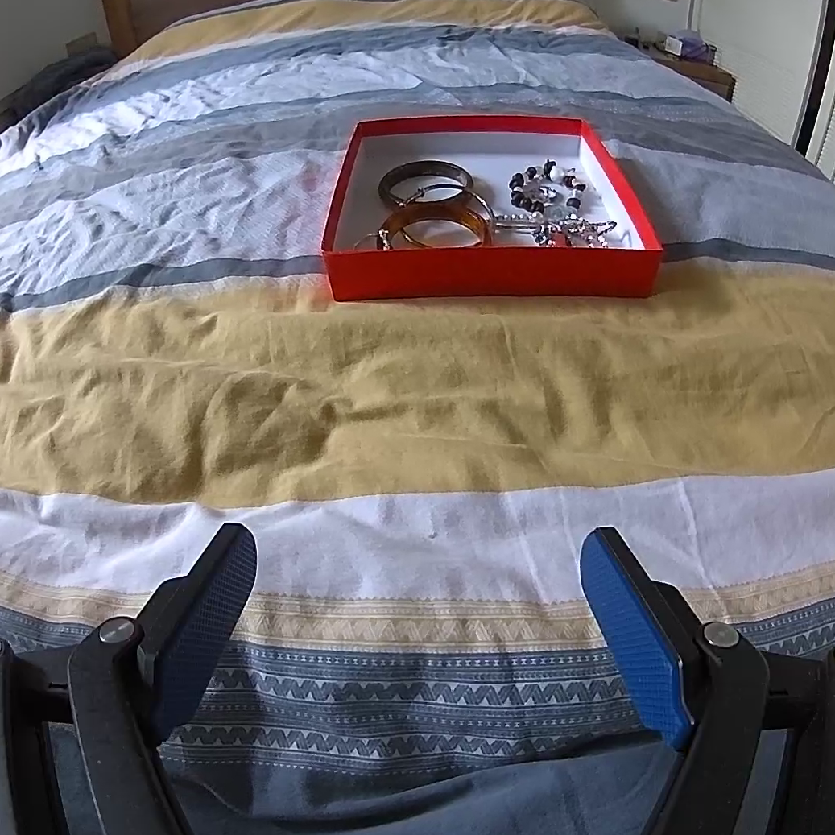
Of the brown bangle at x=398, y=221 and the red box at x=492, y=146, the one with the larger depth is the red box.
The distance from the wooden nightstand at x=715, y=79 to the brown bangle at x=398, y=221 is 174.7 centimetres.
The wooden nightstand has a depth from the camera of 125.5 centimetres.
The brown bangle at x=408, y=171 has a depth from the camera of 38.2 centimetres.
